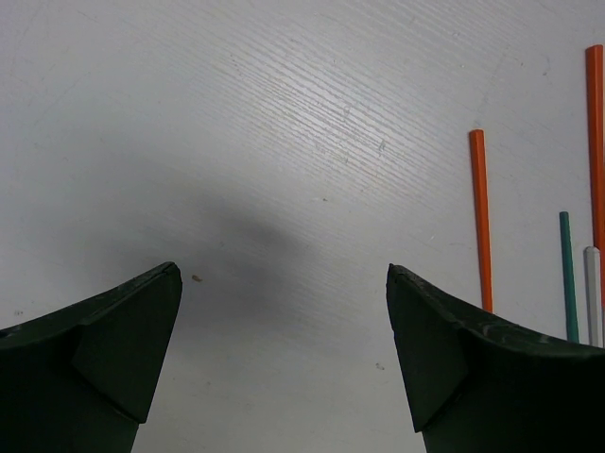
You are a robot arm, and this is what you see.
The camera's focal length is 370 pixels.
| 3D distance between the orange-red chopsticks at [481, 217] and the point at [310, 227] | 12.0 centimeters. |
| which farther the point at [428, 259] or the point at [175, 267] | The point at [428, 259]. |
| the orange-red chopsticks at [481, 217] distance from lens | 25.8 centimeters. |
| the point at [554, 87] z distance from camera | 24.6 centimeters. |
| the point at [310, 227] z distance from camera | 25.1 centimeters. |
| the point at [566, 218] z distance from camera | 26.3 centimeters. |
